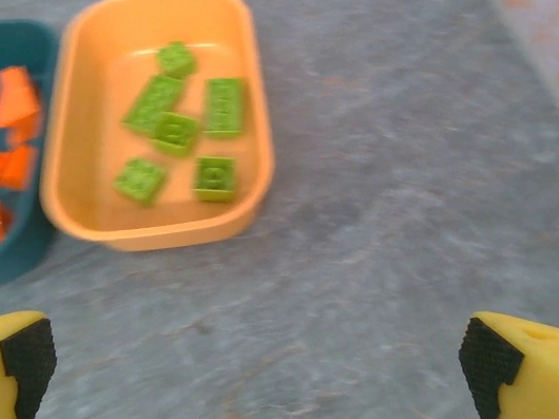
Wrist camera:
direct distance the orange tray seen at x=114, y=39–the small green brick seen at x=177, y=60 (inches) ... 2.6
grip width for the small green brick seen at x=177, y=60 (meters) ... 0.035
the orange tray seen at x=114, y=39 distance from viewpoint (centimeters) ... 40.6
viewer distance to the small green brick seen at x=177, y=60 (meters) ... 0.404
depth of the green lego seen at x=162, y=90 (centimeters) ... 39.7
